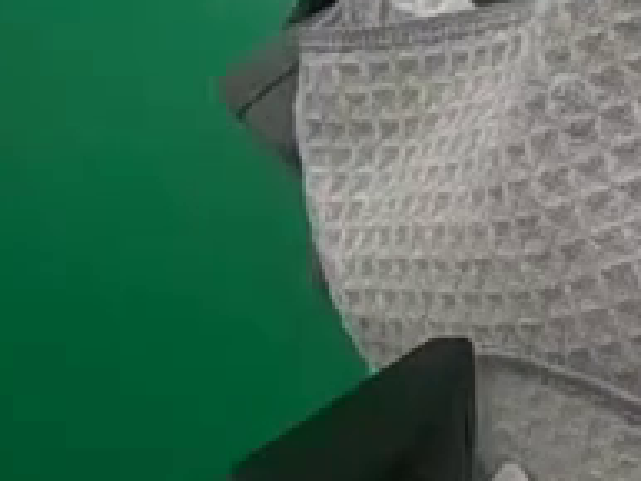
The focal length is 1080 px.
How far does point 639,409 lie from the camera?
0.643 feet

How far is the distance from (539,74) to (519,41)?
0.024 metres

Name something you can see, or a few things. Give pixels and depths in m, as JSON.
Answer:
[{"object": "light grey waffle towel", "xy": [632, 197], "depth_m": 0.185}]

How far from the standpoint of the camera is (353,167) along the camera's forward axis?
261 mm

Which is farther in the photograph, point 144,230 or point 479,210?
point 144,230

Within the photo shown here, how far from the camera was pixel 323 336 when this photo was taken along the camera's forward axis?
0.305 meters

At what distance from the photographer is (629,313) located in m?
0.191

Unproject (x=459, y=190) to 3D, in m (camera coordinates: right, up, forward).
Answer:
(0.028, 0.010, 0.217)

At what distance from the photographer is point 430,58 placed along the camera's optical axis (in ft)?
0.794

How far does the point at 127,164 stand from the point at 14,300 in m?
0.056

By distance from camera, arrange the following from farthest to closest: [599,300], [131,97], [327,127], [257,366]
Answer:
[131,97] > [257,366] > [327,127] > [599,300]

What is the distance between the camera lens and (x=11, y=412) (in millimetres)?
365

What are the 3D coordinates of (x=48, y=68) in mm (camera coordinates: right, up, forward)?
(-88, 59, 400)

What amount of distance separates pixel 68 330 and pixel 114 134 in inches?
2.49

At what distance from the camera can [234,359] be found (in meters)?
0.321

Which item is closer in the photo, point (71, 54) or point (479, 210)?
point (479, 210)

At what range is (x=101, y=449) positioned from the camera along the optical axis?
1.117ft

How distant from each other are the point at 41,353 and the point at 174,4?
0.384 ft
